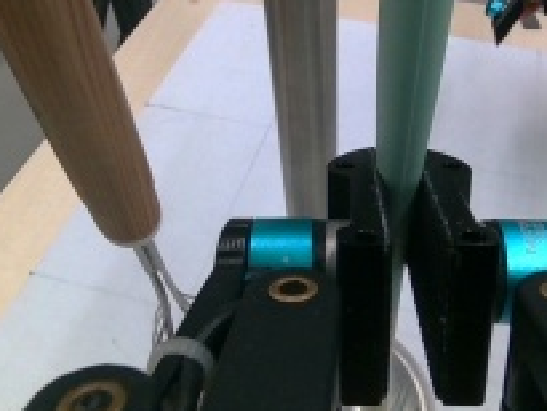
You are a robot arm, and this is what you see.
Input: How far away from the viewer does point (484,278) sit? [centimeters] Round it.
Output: 8 centimeters
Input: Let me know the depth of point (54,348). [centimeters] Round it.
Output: 44 centimeters
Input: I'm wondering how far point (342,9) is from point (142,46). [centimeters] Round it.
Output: 24 centimeters
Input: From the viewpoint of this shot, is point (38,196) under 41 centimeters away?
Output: No
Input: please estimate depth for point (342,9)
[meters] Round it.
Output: 0.70 meters
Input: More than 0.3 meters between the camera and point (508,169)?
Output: Yes
